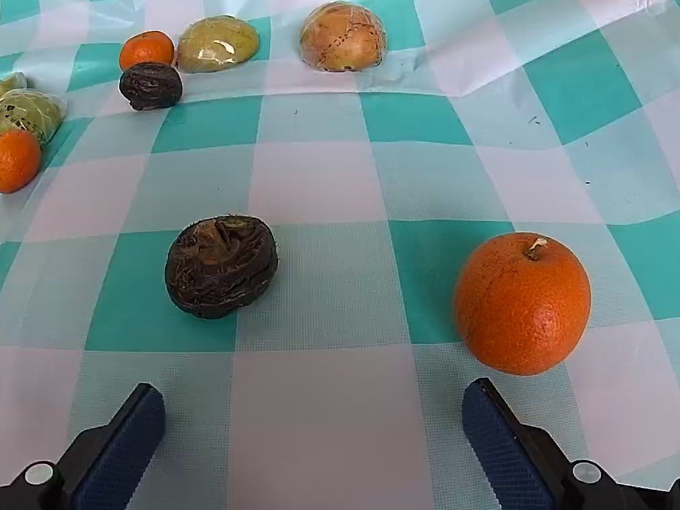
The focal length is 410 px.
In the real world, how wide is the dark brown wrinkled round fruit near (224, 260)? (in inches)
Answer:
approx. 1.5 inches
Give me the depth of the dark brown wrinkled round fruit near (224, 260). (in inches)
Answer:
approx. 5.0 inches
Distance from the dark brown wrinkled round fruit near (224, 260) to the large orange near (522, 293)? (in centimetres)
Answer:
approx. 8.8 centimetres
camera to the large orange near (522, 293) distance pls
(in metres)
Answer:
approx. 0.102 metres
